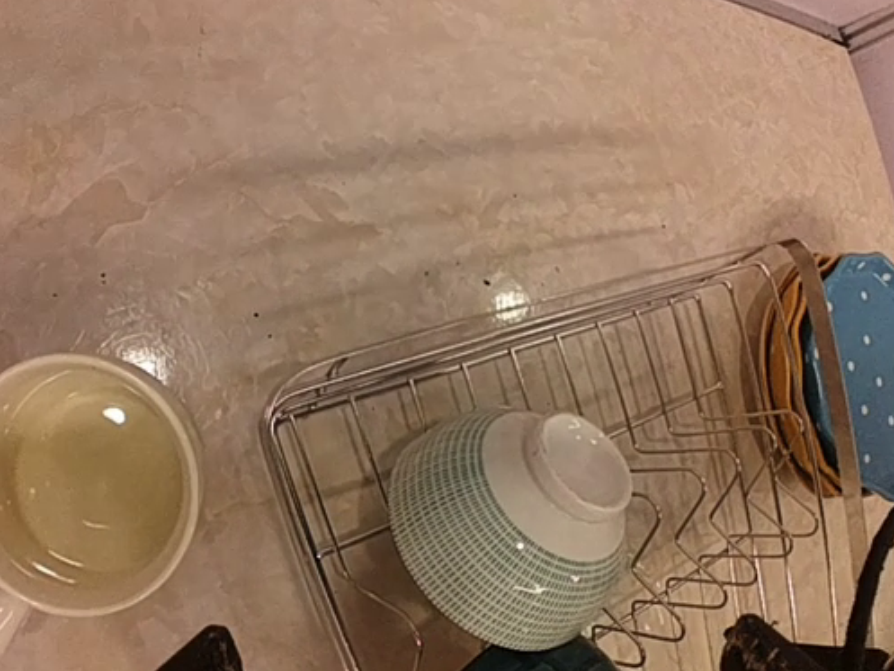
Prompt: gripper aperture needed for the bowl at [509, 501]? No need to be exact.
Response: 9 cm

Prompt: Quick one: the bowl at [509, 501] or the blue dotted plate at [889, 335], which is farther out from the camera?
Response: The blue dotted plate

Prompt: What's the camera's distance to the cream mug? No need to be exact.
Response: 24 cm

